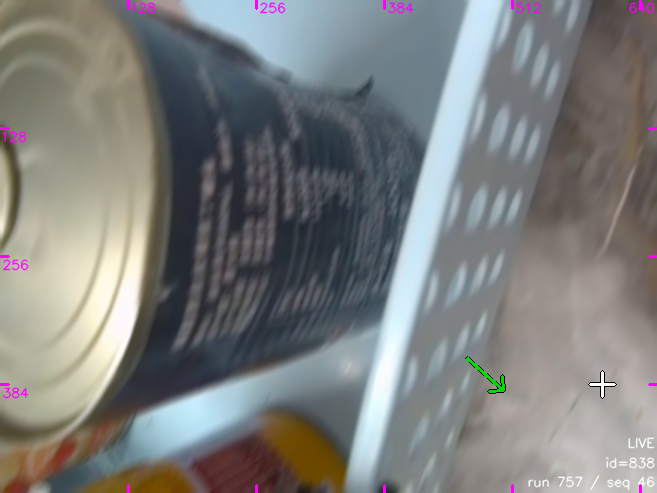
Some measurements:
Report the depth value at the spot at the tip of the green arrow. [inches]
6.3 inches
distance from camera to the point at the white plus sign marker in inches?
5.8 inches
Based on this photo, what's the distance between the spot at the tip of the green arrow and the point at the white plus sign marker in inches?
1.1 inches
